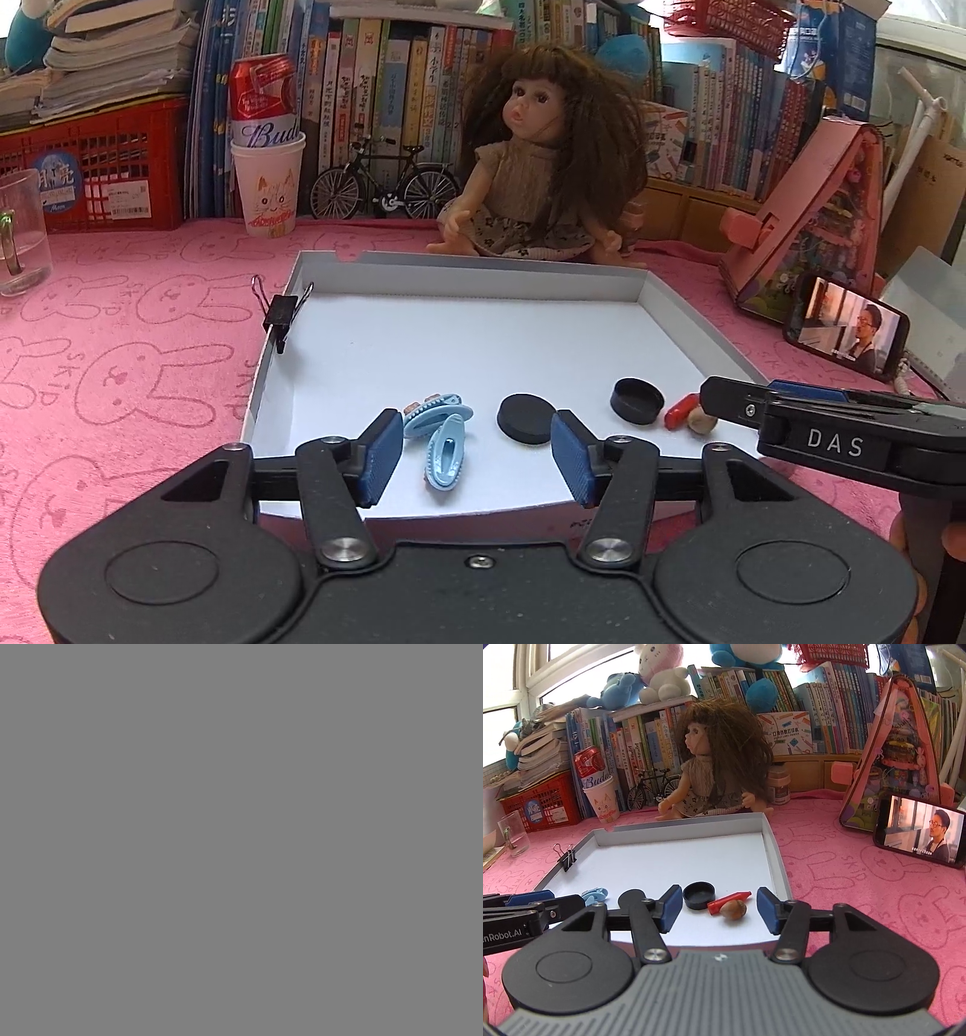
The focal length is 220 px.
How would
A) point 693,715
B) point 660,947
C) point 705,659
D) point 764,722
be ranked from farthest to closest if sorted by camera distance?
point 705,659 > point 764,722 > point 693,715 > point 660,947

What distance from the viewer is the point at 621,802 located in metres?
0.533

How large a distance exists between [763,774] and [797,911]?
34.3 cm

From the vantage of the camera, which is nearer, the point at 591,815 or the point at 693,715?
the point at 693,715

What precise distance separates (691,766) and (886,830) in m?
0.355

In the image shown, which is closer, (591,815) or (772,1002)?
(772,1002)

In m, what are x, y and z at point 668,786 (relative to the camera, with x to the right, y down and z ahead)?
(-0.125, -0.117, 0.514)

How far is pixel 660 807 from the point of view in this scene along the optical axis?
39.5cm

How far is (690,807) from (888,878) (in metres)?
0.368

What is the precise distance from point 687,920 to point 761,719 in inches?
16.16

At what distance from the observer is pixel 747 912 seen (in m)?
0.208

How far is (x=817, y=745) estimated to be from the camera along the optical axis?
1.422 ft

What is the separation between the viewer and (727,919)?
0.204 metres

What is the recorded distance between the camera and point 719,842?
33.3 centimetres

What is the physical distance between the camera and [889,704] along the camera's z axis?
19.8 cm

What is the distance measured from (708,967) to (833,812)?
40.6 centimetres

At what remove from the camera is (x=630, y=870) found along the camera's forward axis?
0.293 metres

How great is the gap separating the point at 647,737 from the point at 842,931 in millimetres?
556

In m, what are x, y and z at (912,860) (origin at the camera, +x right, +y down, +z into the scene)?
(0.262, 0.033, 0.226)

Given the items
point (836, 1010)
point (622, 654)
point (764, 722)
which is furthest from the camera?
point (622, 654)

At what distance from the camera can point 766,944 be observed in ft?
0.455

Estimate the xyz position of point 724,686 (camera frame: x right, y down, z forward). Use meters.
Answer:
(0.007, -0.353, 0.448)

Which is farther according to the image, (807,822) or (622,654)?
(622,654)
